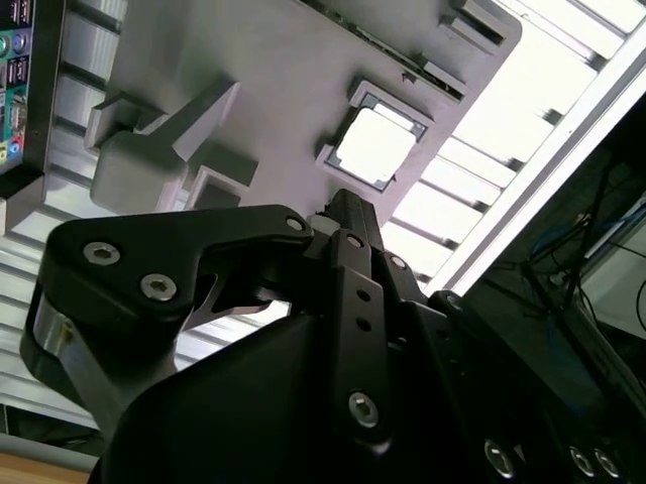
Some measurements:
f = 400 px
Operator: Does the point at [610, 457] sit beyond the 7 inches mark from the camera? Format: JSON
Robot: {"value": false}
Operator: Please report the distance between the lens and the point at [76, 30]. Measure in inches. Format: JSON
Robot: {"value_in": 9.8}
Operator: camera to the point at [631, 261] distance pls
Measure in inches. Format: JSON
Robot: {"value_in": 46.0}
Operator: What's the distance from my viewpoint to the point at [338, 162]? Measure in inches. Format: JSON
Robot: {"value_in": 10.9}
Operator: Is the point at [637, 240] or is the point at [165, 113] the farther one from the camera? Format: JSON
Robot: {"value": "point at [637, 240]"}
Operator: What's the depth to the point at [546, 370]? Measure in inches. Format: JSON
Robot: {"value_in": 64.9}
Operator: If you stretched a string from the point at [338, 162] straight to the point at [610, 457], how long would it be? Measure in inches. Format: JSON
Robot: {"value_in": 8.8}
